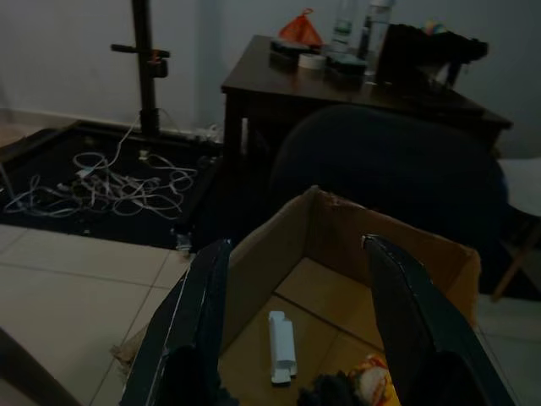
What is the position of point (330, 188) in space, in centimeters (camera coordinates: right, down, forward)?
(11.0, -1.9, 63.9)

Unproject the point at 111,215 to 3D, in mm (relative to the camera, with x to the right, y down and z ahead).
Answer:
(-613, 64, 1320)

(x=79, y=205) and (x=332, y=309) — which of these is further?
(x=79, y=205)

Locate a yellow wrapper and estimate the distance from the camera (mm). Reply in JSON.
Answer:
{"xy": [372, 379], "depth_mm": 463}

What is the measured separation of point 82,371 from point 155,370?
3.285 feet

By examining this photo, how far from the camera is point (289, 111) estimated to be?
2.609ft

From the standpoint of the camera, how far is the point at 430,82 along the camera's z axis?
39.75 inches

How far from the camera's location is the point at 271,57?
3.613 ft

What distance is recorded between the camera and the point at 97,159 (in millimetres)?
1613

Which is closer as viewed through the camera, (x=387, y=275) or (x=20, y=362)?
(x=387, y=275)

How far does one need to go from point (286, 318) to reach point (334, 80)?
647 mm

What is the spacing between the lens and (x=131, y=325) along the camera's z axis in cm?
96.4

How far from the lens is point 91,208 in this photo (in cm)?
132.8

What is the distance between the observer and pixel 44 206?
131.9cm

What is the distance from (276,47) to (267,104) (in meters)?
0.446

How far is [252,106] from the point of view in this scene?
0.800 metres

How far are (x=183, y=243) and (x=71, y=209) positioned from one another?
0.497 metres

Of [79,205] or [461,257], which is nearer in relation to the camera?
[461,257]
